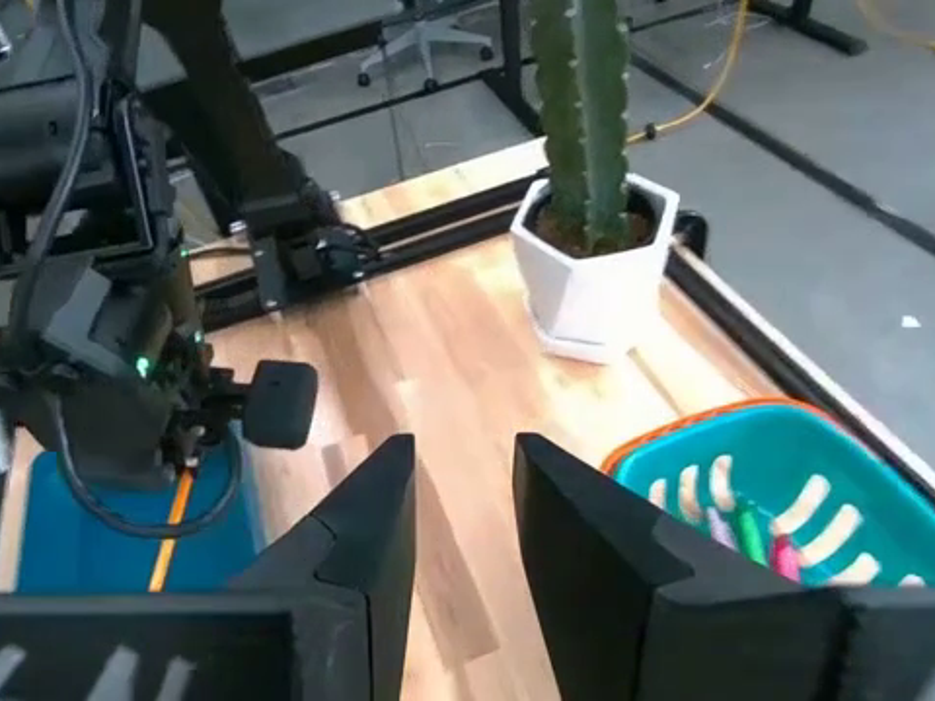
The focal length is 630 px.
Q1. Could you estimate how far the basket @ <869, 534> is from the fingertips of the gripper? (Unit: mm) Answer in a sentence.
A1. The separation between the fingertips and the basket @ <869, 534> measures 435 mm.

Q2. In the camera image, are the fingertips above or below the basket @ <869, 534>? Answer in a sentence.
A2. In the camera image, the fingertips are above the basket @ <869, 534>.

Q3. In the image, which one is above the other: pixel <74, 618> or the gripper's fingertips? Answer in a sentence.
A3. In the image, the gripper's fingertips are above pixel <74, 618>.

